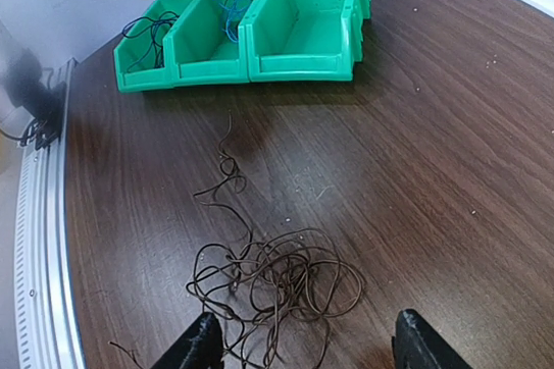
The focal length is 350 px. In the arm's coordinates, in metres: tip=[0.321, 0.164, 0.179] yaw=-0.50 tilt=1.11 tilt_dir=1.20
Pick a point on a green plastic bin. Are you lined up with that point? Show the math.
Green plastic bin: pixel (303, 24)
Going straight down, the gripper lands at: (366, 358)
Gap right in the picture ≈ -0.039 m
Gap up in the picture ≈ 0.418 m
Picture right, in the arm's axes = (cos(yaw), sin(yaw)) = (cos(-0.50), sin(-0.50)) = (0.878, -0.479)
Picture up, in the arm's axes = (-sin(yaw), cos(yaw)) = (0.479, 0.878)
Move = gap right · picture right + gap up · picture up = -0.039 · (0.878, -0.479) + 0.418 · (0.479, 0.878) = (0.166, 0.386) m
New position = tip + move = (0.321, 0.164) + (0.166, 0.386) = (0.487, 0.550) m
Length of the move = √(0.166² + 0.386²) = 0.420 m
Lined up (within 0.02 m)? 0.420 ≥ 0.02, so no
